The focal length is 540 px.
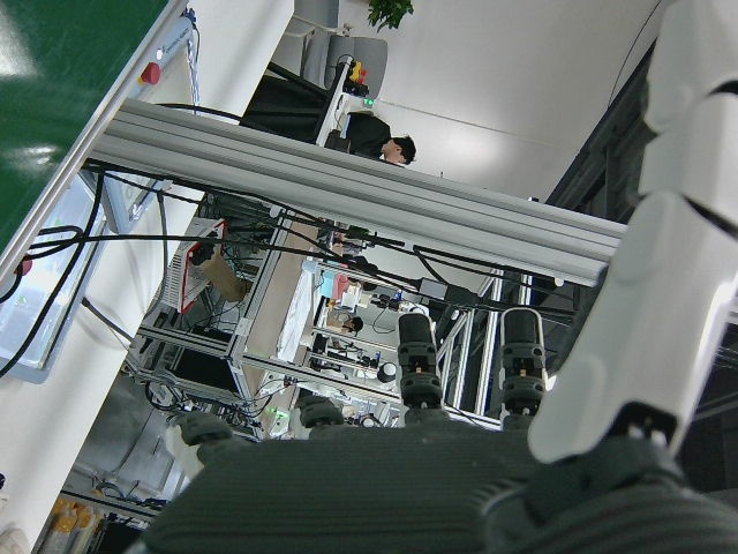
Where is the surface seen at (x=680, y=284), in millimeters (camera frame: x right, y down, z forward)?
(46, 1, 78)

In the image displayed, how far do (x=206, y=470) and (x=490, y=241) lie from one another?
430 millimetres

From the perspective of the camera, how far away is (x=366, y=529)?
8.0 cm

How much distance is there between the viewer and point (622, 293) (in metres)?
0.083

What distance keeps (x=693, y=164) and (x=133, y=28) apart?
381 millimetres

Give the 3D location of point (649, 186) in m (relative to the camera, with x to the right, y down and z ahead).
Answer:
(0.047, -0.016, 0.089)

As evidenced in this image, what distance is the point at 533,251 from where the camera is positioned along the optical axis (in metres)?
0.490

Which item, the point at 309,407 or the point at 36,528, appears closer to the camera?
the point at 309,407

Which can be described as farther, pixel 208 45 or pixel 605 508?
pixel 208 45

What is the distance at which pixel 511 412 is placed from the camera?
0.672 feet

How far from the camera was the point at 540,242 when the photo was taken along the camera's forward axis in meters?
0.489

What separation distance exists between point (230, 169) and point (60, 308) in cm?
48.6

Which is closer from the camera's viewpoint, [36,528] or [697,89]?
[697,89]

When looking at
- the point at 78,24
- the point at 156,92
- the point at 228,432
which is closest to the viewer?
the point at 228,432

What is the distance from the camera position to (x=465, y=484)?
0.284 ft

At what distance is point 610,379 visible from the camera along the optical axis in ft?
0.258

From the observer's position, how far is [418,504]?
82 mm

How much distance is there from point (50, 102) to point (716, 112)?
0.329 m

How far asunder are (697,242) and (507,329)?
0.526ft

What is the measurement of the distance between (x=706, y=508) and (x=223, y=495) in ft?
0.229

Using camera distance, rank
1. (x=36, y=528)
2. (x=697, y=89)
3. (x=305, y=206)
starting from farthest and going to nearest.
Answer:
1. (x=36, y=528)
2. (x=305, y=206)
3. (x=697, y=89)

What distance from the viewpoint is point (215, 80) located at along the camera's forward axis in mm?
1160

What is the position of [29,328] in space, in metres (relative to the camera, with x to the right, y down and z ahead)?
(-0.476, 0.066, 0.744)
